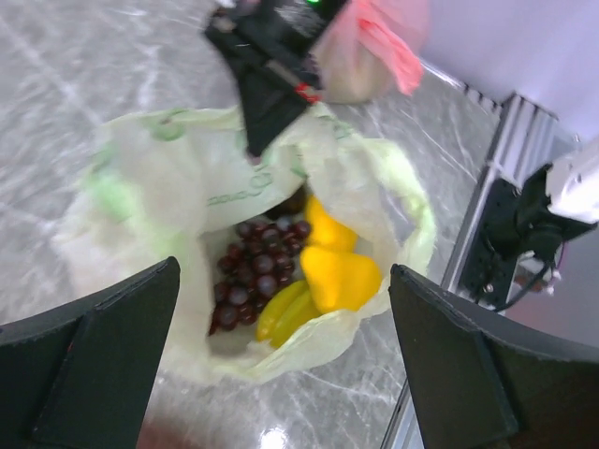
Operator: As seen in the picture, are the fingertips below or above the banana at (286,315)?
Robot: In the picture, the fingertips are above the banana at (286,315).
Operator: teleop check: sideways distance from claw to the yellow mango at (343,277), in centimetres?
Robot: Just about 5.1 centimetres to the right.
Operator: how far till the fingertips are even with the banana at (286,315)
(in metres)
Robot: 0.094 metres in the pointing direction.
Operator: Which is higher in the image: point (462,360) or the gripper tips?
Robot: The gripper tips are higher in the image.
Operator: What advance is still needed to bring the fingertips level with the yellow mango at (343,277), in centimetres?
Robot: 12.2 centimetres more.
